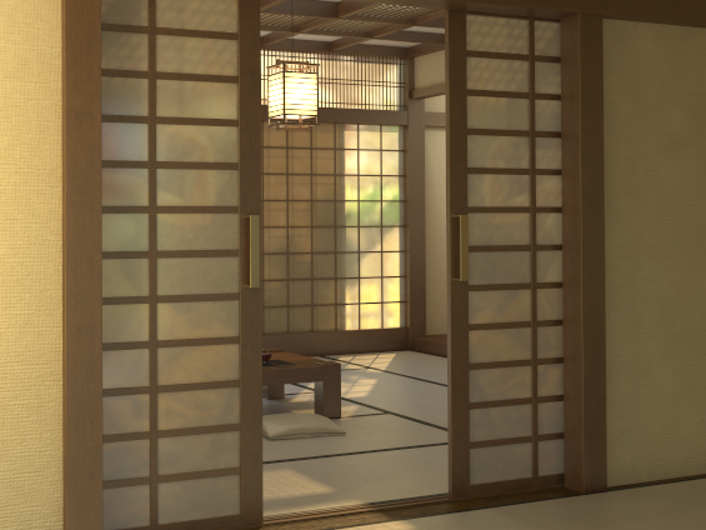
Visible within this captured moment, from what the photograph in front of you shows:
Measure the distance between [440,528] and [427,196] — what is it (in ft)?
22.3

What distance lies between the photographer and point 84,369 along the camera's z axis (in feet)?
13.5

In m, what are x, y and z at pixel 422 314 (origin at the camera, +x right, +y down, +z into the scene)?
(0.69, 0.49, 11.08)

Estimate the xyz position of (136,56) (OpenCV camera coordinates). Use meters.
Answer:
(-0.86, -0.83, 4.36)

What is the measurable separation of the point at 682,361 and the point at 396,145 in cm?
576

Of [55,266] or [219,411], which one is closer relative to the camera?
[55,266]

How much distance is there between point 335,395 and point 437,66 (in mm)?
4463

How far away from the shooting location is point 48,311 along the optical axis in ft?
13.4

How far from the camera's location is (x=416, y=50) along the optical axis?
35.3 feet

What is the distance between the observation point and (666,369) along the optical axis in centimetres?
556

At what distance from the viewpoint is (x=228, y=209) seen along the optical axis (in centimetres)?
456

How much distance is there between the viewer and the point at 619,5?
5269 mm

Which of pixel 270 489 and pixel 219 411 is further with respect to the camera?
pixel 270 489

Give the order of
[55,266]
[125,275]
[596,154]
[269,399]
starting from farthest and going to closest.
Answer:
[269,399]
[596,154]
[125,275]
[55,266]

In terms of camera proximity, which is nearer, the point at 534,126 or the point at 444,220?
the point at 534,126

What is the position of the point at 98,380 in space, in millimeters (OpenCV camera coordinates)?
(-959, 435, 4149)

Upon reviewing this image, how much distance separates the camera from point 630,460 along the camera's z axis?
546cm

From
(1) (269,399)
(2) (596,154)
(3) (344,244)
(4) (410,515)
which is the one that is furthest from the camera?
(3) (344,244)

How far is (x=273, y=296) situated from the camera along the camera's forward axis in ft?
34.1

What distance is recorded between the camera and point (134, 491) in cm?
442

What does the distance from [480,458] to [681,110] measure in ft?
6.53

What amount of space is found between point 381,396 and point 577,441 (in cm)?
290

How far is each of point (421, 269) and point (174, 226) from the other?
6748 mm
